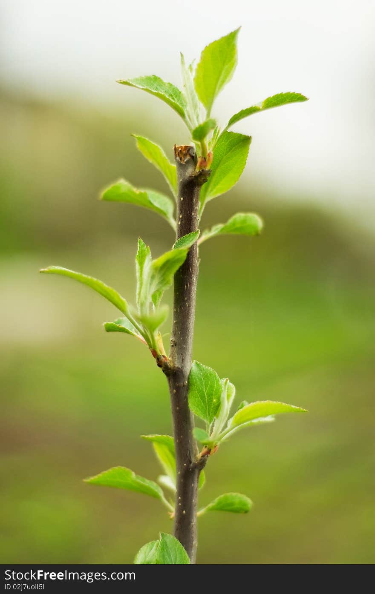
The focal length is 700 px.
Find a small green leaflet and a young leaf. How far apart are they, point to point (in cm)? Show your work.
Small green leaflet: pixel (215, 68), depth ~ 25.7 cm
Young leaf: pixel (91, 284), depth ~ 25.1 cm
Difference across the image ~ 9.2 cm
Depth difference = 25.7 - 25.1 = 0.6 cm
Total distance = sqrt(difference across the image**2 + depth difference**2) = sqrt(9.2**2 + 0.6**2) = 9.2 cm
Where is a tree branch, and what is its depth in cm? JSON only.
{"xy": [184, 353], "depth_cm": 27.4}
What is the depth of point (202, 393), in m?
0.268
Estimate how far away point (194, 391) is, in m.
0.268
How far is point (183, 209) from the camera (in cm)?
26.8
